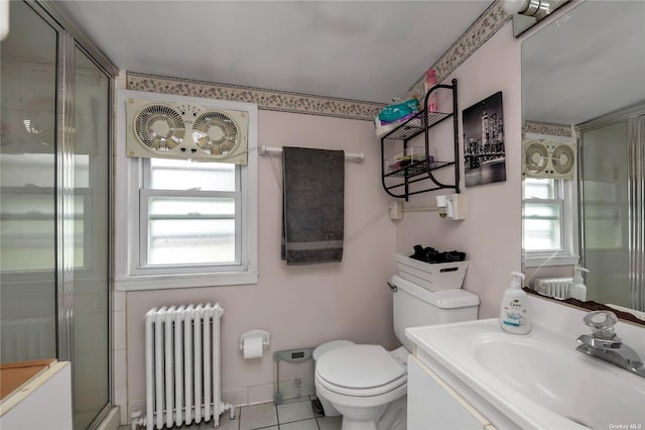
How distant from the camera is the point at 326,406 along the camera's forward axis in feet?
4.98

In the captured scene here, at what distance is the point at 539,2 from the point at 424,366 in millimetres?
1296

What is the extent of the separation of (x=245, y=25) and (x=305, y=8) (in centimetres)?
30

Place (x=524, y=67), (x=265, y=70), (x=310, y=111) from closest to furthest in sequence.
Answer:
(x=524, y=67)
(x=265, y=70)
(x=310, y=111)

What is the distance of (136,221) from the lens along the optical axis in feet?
5.14

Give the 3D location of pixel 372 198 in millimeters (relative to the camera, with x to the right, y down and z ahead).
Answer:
(374, -125, 1876)

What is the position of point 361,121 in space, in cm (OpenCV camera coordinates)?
(29, -69, 186)

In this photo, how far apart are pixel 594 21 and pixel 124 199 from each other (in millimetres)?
2223

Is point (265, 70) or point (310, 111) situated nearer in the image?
point (265, 70)

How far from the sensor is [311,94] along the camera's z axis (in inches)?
69.1

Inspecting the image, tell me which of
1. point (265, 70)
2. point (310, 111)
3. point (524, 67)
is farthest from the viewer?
point (310, 111)

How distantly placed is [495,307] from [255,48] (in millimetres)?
1692

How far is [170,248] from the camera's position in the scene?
1646 millimetres

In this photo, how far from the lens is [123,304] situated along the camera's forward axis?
1495mm

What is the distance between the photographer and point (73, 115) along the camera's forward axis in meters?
1.17

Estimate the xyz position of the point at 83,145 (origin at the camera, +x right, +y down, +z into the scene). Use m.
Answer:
(-1.20, -0.35, 1.25)

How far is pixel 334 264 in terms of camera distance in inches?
70.6

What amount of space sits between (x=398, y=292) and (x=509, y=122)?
3.32 feet

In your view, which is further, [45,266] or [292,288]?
[292,288]

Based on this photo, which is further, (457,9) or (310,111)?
(310,111)

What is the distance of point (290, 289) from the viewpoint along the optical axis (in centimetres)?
172

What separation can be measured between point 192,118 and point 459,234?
1.70 m

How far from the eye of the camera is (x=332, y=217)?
1.71 meters
